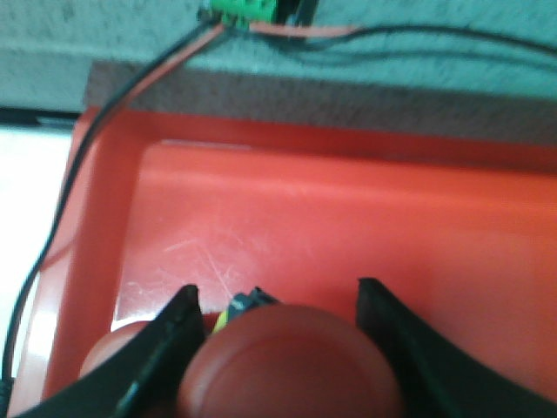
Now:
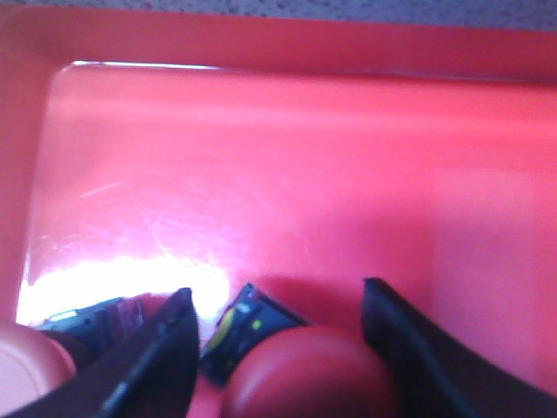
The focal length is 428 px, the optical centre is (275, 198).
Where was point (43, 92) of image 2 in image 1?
[137, 164]
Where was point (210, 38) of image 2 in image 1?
[280, 130]
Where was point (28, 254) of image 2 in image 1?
[118, 298]
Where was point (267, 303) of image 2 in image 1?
moved
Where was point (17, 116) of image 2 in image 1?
[120, 184]
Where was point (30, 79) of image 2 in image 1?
[131, 155]
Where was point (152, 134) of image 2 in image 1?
[224, 201]
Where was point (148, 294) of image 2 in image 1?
hidden
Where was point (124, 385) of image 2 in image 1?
on the gripper
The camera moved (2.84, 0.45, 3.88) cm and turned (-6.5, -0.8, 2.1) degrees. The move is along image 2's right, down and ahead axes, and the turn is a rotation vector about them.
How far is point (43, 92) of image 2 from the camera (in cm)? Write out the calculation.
In image 1: (137, 164)
Lens distortion: small
With the camera's turn undone = (137, 164) rotated by (6.5, 0.8, -2.1) degrees = (140, 120)
Parallax in x = 140 - 43 = 97 px
Pixels from centre = 140 - 275 = -135 px
Depth = (focal length * move right - pixels from centre * move ahead) / parallax = (428 * 2.84 - (-135) * 3.88) / 97 = (1215.52 - (-523.8)) / 97 = 1739.32 / 97 = 17.9 cm
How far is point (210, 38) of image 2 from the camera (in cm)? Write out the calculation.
In image 1: (280, 130)
Lens distortion: small
With the camera's turn undone = (280, 130) rotated by (6.5, 0.8, -2.1) degrees = (283, 79)
Parallax in x = 283 - 210 = 73 px
Pixels from centre = 283 - 275 = 8 px
Depth = (focal length * move right - pixels from centre * move ahead) / parallax = (428 * 2.84 - 8 * 3.88) / 73 = (1215.52 - 31.04) / 73 = 1184.48 / 73 = 16.2 cm
